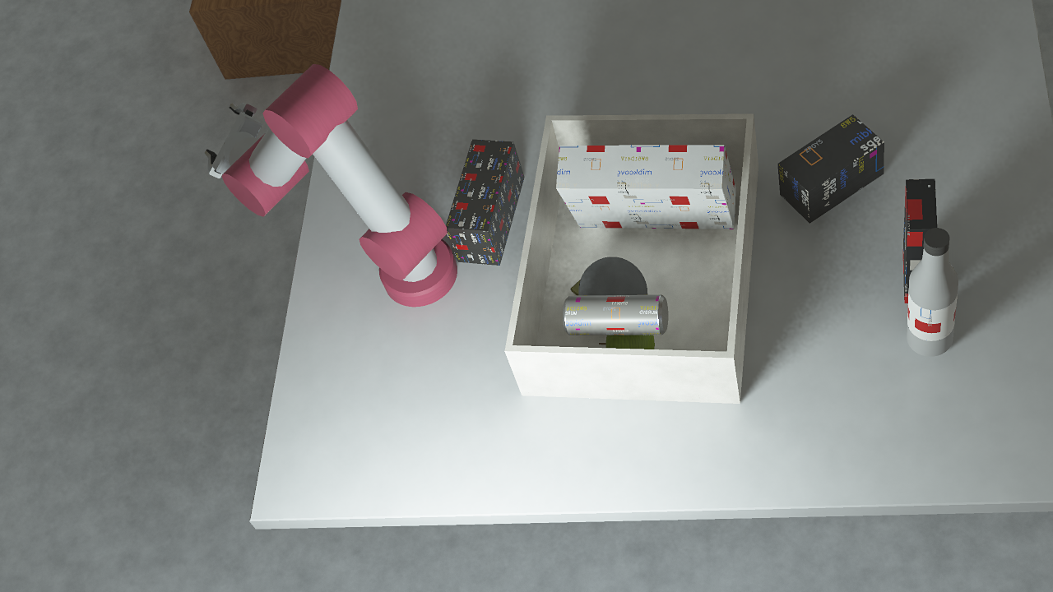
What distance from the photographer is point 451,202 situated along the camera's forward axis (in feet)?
7.39

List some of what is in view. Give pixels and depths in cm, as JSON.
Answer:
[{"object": "box", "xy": [831, 168], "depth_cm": 206.3}]

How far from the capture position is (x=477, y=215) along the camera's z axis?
83.42 inches

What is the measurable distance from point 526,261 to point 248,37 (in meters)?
1.89

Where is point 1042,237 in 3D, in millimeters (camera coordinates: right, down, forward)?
(708, -81, 2026)

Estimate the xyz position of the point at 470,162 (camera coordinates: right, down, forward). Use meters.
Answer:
(-0.083, -0.197, 2.176)

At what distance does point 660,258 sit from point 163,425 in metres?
1.55

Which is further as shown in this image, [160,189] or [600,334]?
[160,189]

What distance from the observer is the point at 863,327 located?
2001mm

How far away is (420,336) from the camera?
2129 millimetres

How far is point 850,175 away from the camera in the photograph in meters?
2.08

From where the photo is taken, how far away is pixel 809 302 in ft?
6.69

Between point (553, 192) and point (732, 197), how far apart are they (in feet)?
0.86

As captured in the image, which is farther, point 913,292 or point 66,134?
point 66,134

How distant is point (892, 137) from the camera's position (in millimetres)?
2165

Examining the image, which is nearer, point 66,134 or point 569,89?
point 569,89

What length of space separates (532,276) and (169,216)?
178.1 cm

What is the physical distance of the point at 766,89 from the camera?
226.0 cm
